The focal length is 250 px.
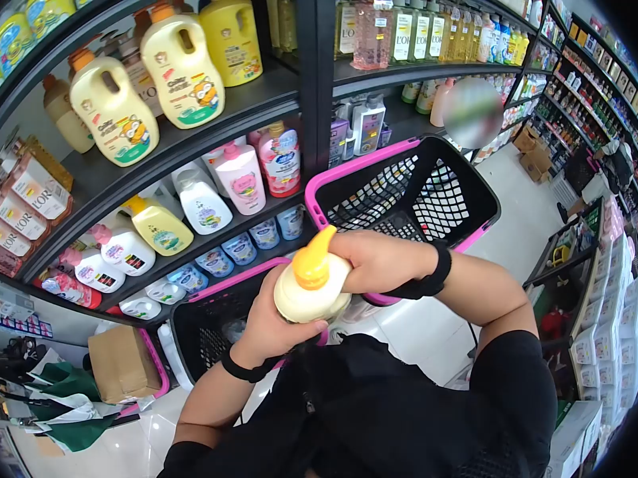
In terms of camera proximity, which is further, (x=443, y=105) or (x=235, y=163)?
(x=443, y=105)

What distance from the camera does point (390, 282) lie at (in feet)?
0.862

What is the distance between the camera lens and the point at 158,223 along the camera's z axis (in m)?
0.498

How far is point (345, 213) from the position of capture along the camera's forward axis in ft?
2.837

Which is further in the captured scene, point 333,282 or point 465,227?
point 465,227

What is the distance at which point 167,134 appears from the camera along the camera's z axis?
35.8 cm

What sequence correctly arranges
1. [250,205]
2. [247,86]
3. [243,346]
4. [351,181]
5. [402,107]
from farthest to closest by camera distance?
1. [402,107]
2. [351,181]
3. [250,205]
4. [247,86]
5. [243,346]

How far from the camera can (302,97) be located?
0.427 metres

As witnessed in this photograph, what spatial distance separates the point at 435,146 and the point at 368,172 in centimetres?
27.7

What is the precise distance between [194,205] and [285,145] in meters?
0.260

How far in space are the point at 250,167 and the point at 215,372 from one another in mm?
435

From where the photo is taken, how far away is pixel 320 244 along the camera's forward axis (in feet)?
0.751

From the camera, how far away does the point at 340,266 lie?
271 millimetres

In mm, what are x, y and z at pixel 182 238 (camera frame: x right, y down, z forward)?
(-369, -1, 596)

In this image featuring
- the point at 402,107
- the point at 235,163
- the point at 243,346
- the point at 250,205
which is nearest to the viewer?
the point at 243,346

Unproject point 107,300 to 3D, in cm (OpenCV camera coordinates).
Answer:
(-68.2, 20.7, 55.6)

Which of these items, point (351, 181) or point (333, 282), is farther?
point (351, 181)

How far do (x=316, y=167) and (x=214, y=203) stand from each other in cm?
28.3

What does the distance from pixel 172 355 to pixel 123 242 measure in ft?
2.039

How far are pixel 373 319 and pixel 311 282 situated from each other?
1.196 metres

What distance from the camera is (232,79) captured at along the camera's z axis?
401 mm

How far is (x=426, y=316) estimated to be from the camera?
1.376 meters

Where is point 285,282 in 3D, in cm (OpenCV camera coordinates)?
(-3.6, 4.8, 26.3)
